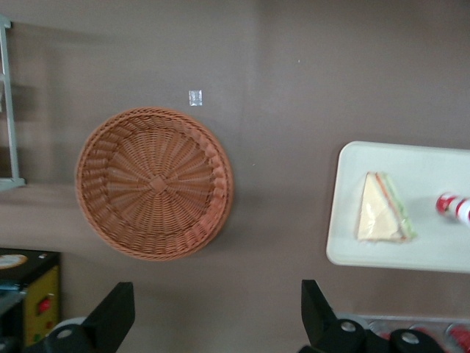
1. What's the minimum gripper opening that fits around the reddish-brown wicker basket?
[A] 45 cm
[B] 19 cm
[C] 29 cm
[C] 29 cm
